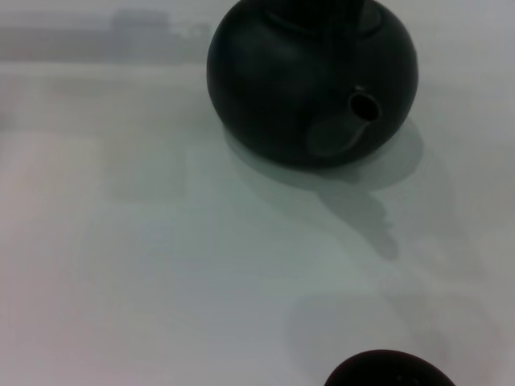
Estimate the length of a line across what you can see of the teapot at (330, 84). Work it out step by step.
Actual size ≈ 12.6 cm
Opposite edges: (208, 84), (417, 84)
Size in the image = 417 - 208 = 209 px
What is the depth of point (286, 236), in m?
0.275
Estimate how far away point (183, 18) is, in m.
0.465
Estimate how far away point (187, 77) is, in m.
0.388
